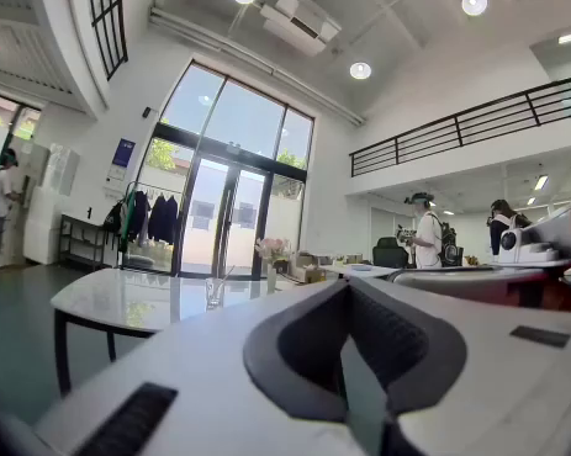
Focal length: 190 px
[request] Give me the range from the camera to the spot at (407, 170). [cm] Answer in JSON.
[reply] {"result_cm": 345}
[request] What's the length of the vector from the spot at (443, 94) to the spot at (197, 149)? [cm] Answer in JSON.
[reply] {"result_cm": 564}
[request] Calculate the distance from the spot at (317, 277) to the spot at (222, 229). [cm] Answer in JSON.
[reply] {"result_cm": 216}
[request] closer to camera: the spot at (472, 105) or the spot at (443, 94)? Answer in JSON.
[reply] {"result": "spot at (472, 105)"}
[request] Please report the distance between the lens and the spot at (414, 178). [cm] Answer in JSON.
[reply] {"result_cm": 330}
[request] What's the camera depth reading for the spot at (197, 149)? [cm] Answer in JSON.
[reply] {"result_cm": 363}
